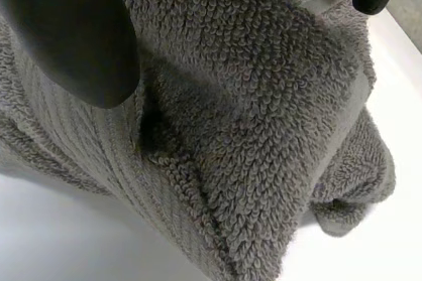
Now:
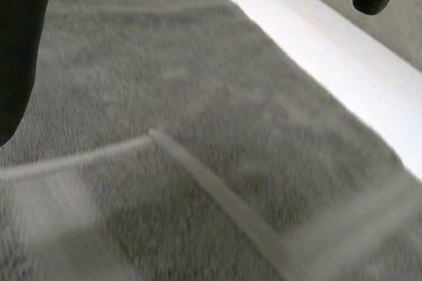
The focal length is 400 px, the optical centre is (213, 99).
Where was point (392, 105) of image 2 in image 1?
out of view
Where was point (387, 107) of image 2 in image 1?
out of view
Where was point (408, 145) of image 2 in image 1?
out of view
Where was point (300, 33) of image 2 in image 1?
[395, 85]
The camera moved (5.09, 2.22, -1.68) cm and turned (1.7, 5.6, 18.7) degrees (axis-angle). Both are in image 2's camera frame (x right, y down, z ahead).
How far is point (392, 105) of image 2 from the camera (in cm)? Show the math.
Same point in image 1: out of view, so can't triangulate
Estimated depth ≈ 51.4 cm
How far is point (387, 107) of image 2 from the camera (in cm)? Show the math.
Same point in image 1: out of view, so can't triangulate
Estimated depth ≈ 50.4 cm
